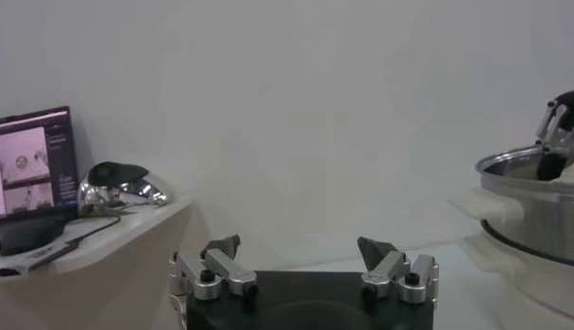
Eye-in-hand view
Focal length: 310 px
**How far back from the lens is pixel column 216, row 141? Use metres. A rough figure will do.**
0.72 metres.

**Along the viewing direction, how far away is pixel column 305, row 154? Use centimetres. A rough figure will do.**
70 centimetres.

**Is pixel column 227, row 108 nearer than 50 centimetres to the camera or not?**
No.

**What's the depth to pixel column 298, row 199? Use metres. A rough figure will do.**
0.71 metres.

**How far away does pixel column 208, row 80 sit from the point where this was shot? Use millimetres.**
707 millimetres.

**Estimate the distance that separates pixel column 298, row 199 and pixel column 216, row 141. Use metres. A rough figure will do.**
0.23 metres.

